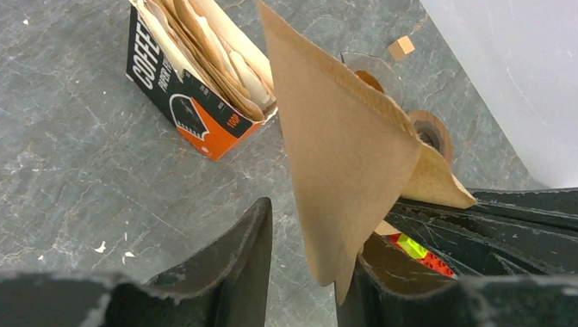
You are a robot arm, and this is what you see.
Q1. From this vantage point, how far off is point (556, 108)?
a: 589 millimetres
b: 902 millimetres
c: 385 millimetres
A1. a

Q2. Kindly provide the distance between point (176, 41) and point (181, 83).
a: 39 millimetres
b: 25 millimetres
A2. a

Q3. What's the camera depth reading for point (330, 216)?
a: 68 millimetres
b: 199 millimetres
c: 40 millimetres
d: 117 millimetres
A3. d

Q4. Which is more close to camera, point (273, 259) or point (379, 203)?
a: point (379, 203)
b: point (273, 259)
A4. a

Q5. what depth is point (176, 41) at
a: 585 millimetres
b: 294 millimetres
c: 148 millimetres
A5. b

